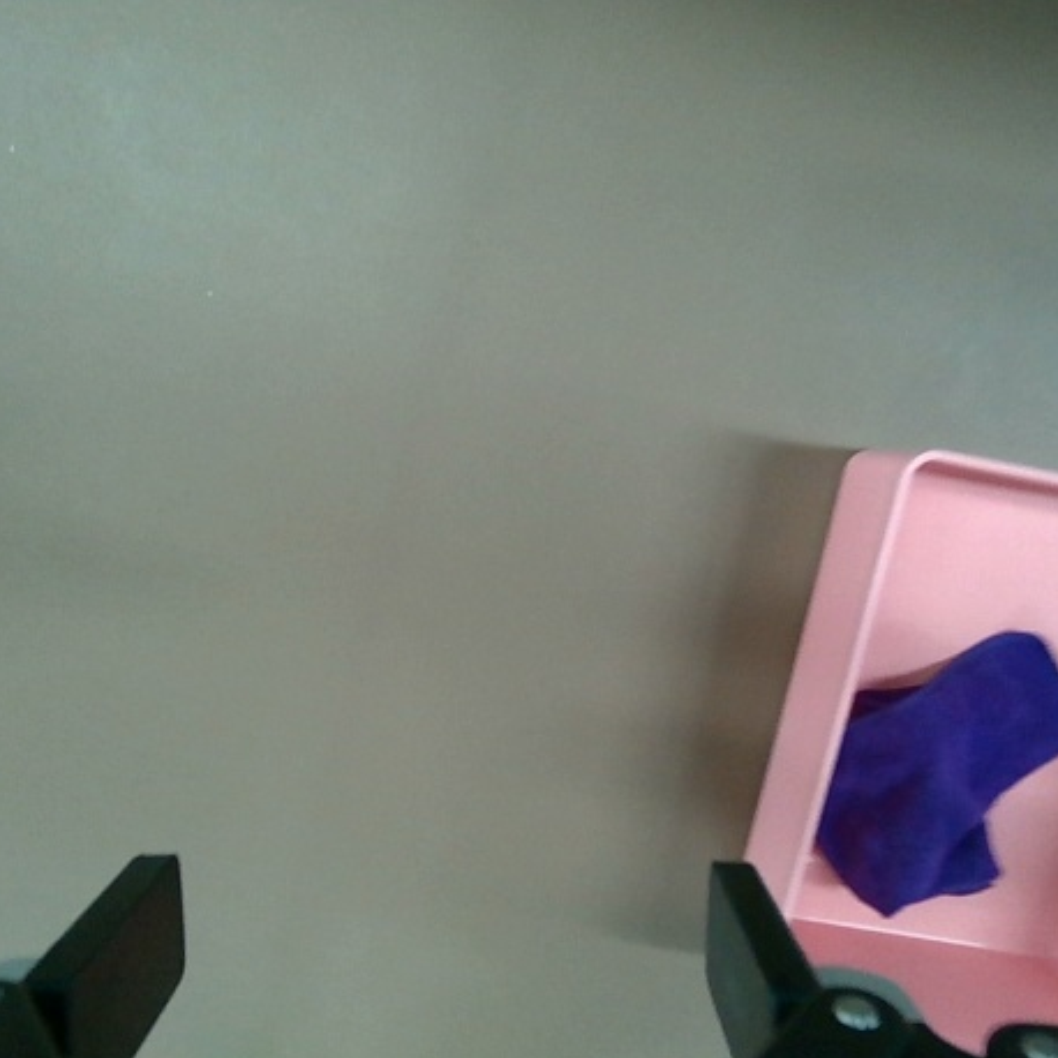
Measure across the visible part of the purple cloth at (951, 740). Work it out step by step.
Actual size ≈ 18.1 cm
Endpoints: (865, 901), (1010, 633)
Size in pixels = √((1010 - 865)² + (901 - 633)²) = 305 px
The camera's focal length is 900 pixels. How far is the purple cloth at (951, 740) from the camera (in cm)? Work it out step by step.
Distance from the camera = focal length · actual size / size in pixels = 900 · 18.1 / 305 = 53.4 cm
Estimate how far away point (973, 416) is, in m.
0.50
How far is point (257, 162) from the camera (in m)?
0.48
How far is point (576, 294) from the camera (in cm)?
49.2
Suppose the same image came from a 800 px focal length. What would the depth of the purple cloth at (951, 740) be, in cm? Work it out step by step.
Distance from the camera = focal length · actual size / size in pixels = 800 · 18.1 / 305 = 47.5 cm
